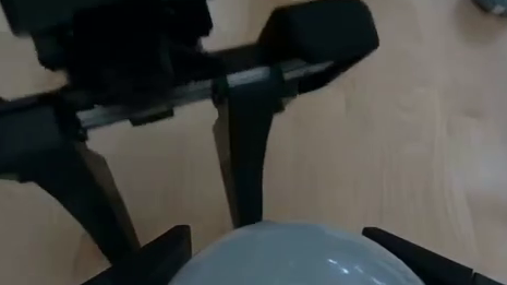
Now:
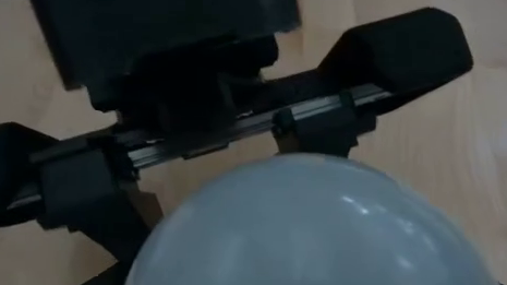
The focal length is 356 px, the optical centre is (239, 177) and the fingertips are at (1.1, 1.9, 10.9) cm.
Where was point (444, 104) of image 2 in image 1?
[424, 146]
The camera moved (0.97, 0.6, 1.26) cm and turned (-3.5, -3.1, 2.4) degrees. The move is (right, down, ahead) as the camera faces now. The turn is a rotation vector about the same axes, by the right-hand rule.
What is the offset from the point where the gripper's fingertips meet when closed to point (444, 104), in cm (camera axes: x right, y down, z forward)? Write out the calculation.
In image 1: (424, 146)
Lens distortion: small, but the point shifts too little to triangulate reliably
Estimated depth: about 25.8 cm
Right of the camera: about 15.0 cm
Down from the camera: about -5.4 cm
Offset = (right, down, depth) - fingertips = (15.0, -5.4, 25.8) - (1.1, 1.9, 10.9) = (13.9, -7.3, 14.9) cm
Between the fingers? no
